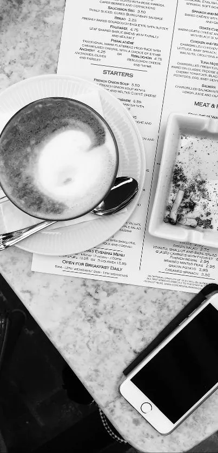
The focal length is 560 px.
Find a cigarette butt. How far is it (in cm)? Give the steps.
Location: (176, 206)
Opposite edges: (171, 223), (181, 189)
Apparent span = √((181 - 171)² + (223 - 189)²) = 35 px
Actual span ≈ 3.2 cm
Distance from the camera = focal length × actual span / apparent span = 560 × 3.2 / 35 = 51.2 cm
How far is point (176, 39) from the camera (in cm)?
50.5
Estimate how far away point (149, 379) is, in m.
0.491
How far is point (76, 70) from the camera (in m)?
0.506
